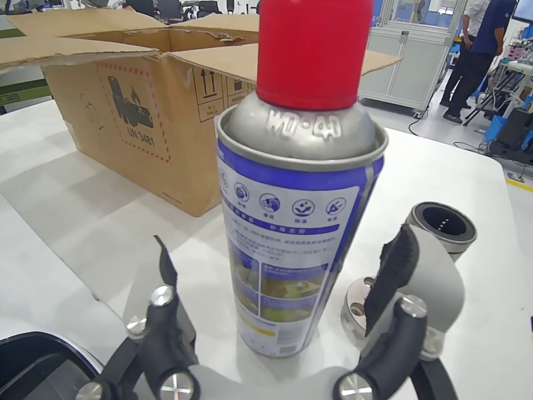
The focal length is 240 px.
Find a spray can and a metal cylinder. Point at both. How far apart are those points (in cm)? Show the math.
Spray can: at (299, 150), depth ≈ 6.6 cm
Metal cylinder: at (447, 224), depth ≈ 21.0 cm
Offset across the image ≈ 14.6 cm
Depth offset = 21.0 − 6.6 = 14.4 cm
Straight-line distance = √(offset across the image² + depth offset²) = √(14.6² + 14.4²) = 20.5 cm
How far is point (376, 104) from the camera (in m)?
3.477
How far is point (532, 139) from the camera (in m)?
1.866
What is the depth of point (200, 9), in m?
4.007
